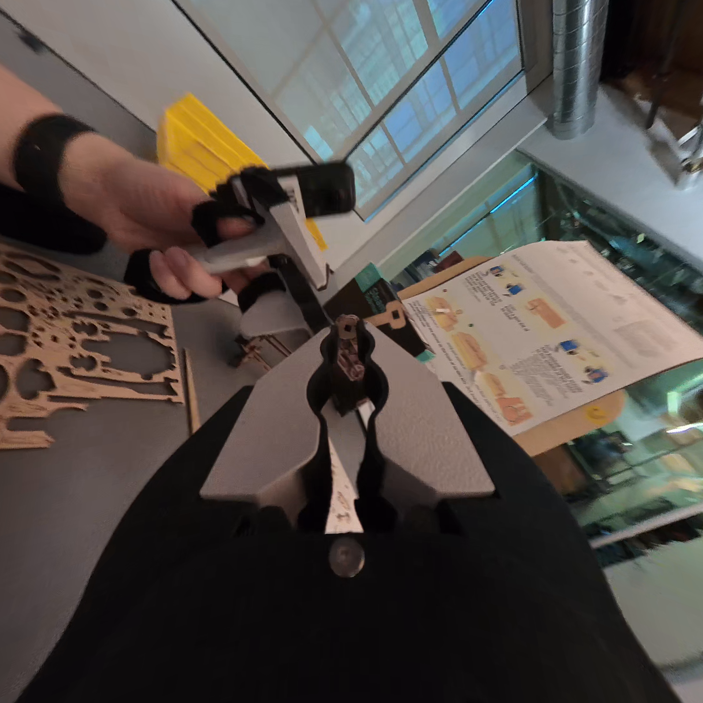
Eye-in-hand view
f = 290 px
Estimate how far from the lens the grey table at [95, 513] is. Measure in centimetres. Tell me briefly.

Estimated at 17.7 cm.

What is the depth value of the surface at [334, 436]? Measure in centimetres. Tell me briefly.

Depth: 42.1 cm.

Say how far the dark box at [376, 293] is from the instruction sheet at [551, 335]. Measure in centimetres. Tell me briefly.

roughly 27.3 cm

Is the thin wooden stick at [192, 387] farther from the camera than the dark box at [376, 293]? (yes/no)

No.

